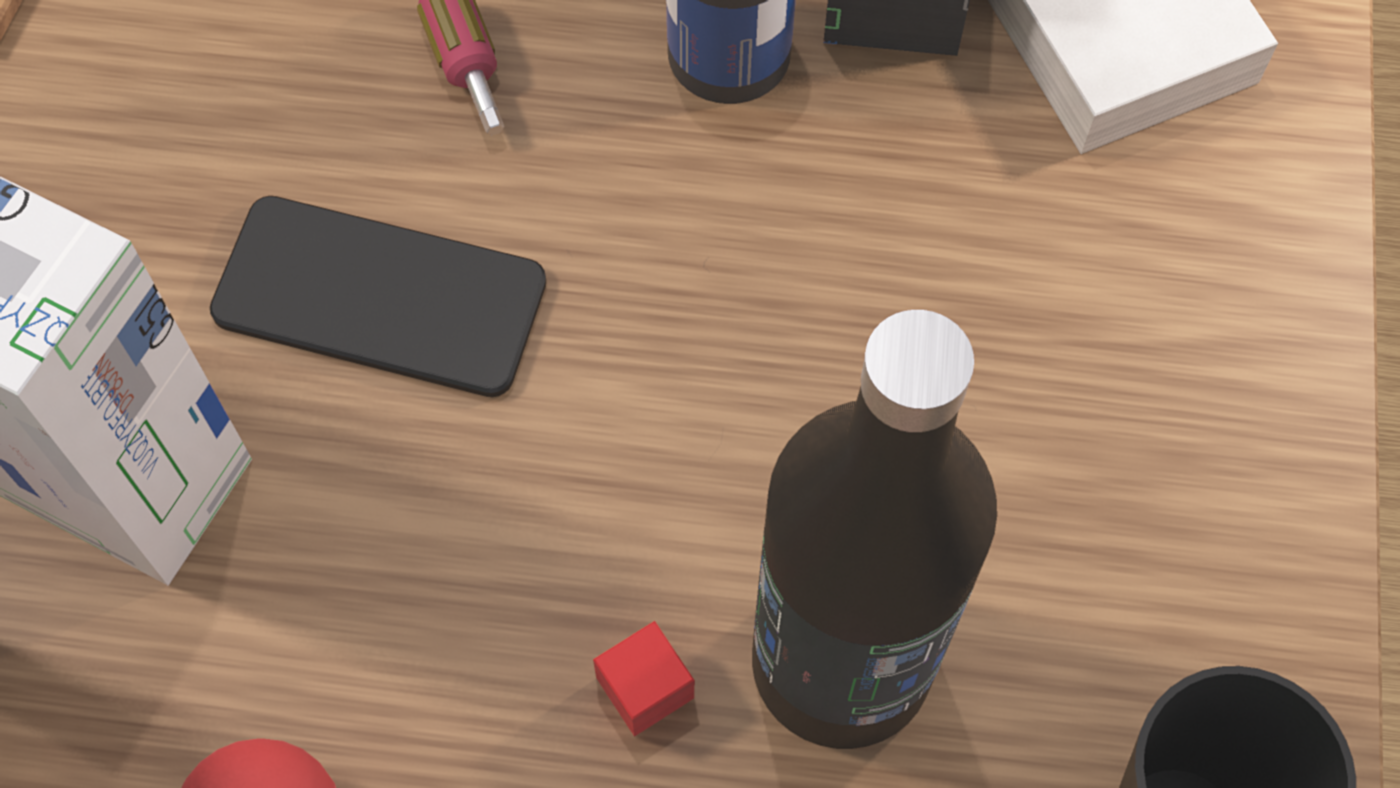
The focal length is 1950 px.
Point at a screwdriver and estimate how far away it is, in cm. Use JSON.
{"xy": [463, 52], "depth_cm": 90.4}
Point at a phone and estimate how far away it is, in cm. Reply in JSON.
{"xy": [379, 295], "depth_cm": 87.3}
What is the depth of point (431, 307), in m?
0.871
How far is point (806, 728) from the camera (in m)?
0.784
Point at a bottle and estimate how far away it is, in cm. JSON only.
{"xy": [873, 542], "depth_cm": 60.8}
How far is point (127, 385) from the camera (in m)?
0.711
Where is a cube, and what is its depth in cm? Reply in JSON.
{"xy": [644, 678], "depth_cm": 78.1}
